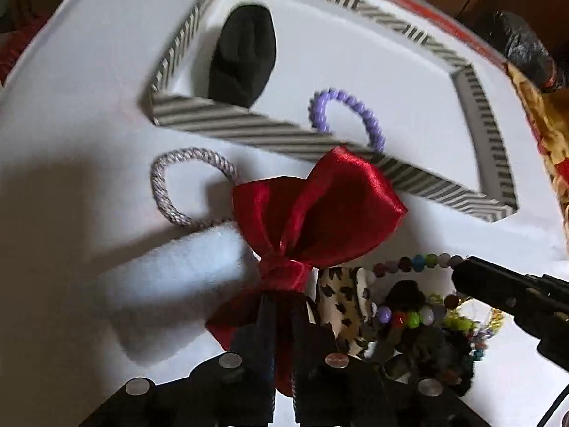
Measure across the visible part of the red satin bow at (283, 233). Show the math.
True size: about 5.1 cm
Edge pixels: (248, 183), (309, 271)
Size in the image = sqrt((309 - 248)^2 + (271 - 183)^2) = 107 px
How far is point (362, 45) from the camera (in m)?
0.281
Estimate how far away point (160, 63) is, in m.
0.199
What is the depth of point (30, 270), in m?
0.129
